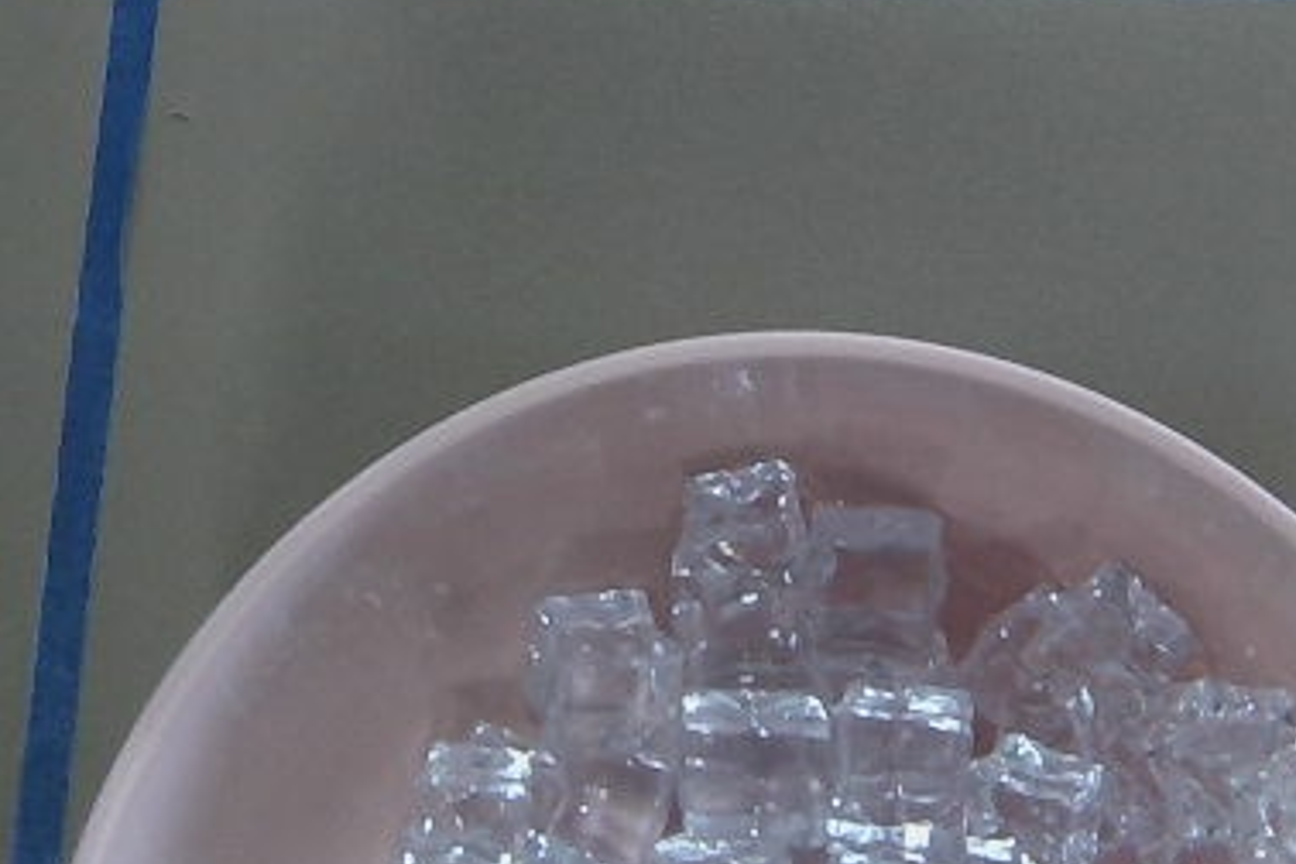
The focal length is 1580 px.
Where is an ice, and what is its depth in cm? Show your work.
Pixel: (752, 745)
Edges: (684, 768), (828, 768)
Size in pixels = 828 − 684 = 144 px
Real size ≈ 2.4 cm
Depth = focal length × real size / size in pixels = 1580 × 2.4 / 144 = 26.3 cm
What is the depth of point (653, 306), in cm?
32.0
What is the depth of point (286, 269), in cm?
32.4
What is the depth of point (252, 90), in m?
0.33
